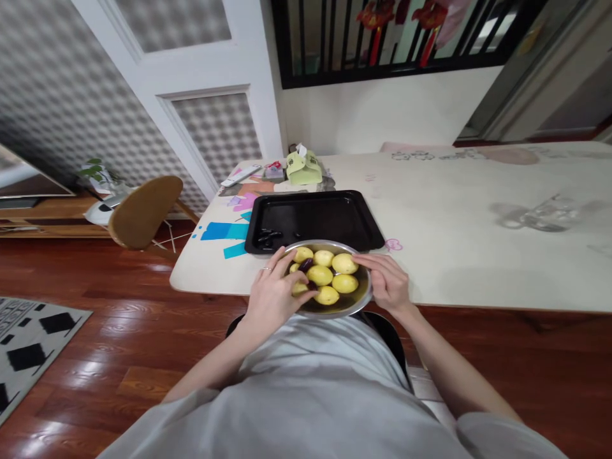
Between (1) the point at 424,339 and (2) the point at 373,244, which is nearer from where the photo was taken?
(1) the point at 424,339

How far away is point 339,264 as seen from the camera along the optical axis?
1.285ft

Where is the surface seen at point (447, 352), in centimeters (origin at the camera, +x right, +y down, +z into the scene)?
(21.9, 25.6, 34.6)

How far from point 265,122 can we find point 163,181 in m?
0.579

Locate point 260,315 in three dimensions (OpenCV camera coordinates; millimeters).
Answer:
(-65, 160, 276)

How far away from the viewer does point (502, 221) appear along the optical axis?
56.5cm

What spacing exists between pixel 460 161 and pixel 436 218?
439 mm

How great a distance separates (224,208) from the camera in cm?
64.0

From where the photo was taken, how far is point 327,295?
14.79 inches

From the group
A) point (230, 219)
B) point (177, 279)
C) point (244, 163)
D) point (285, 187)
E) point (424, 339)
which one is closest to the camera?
point (424, 339)

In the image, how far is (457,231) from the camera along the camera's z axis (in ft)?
1.757

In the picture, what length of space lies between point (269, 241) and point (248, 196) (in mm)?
287

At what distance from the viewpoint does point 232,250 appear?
1.623 ft

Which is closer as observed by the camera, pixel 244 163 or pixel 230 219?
pixel 230 219

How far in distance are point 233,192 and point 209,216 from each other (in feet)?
0.567

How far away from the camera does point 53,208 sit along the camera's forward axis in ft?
4.140

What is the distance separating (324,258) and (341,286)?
75 mm

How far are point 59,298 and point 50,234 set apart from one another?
0.822m

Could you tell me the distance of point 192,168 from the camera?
1184 mm

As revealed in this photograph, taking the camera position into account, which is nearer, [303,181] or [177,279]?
[177,279]

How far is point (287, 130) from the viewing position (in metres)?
1.224

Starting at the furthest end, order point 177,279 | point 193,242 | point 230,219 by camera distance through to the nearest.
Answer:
point 230,219 > point 193,242 > point 177,279

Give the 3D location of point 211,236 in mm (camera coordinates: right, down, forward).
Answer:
(-274, 26, 549)
